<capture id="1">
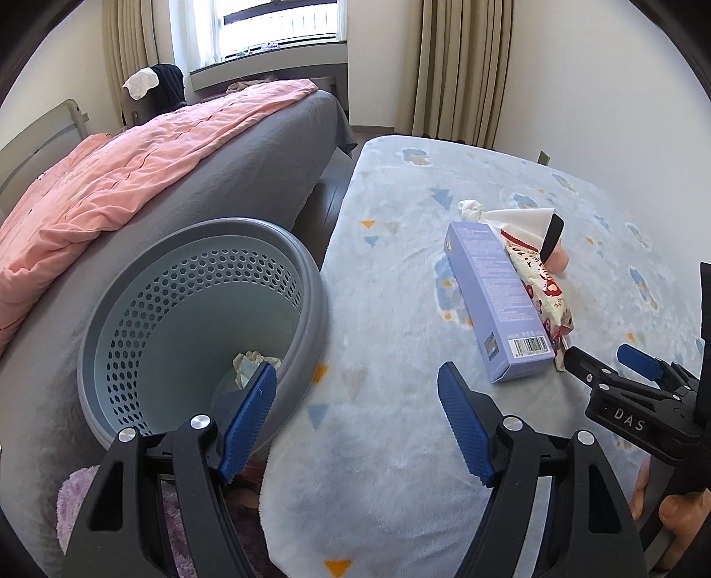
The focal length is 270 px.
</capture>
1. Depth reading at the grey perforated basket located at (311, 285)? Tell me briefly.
204 mm or so.
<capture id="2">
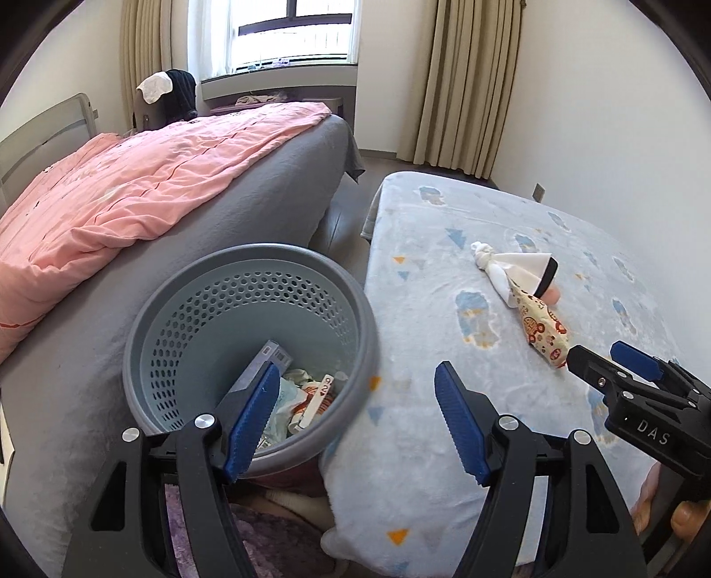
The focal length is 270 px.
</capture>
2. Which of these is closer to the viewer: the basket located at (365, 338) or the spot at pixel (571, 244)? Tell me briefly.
The basket located at (365, 338).
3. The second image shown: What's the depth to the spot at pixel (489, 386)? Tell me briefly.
It's 230 mm away.
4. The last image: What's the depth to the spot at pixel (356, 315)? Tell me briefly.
About 261 mm from the camera.
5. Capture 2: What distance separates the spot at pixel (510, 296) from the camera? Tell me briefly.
The depth is 285 mm.
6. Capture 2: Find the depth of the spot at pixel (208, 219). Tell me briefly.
That's 366 mm.
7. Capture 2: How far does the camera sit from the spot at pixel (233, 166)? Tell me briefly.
It's about 452 mm away.
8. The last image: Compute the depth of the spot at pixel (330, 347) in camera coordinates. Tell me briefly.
The camera is 367 mm from the spot at pixel (330, 347).
